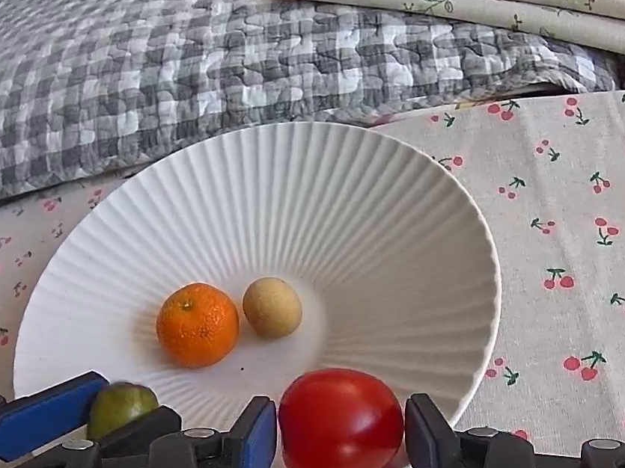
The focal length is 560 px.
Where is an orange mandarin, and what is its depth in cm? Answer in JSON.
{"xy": [197, 324], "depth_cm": 22.9}
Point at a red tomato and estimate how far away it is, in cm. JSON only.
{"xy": [341, 428], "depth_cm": 12.7}
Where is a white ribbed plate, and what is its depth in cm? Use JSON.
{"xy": [341, 206], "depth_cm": 26.6}
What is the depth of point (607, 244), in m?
0.252
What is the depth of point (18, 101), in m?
0.369
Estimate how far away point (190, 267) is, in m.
0.274
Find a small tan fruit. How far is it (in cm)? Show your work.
Location: (272, 307)
Edges: (255, 281), (290, 334)
Apparent size = sqrt((290 - 255)^2 + (334 - 281)^2) = 64 px
Physical size ≈ 2.8 cm
Distance = focal length * physical size / apparent size = 560 * 2.8 / 64 = 24.5 cm
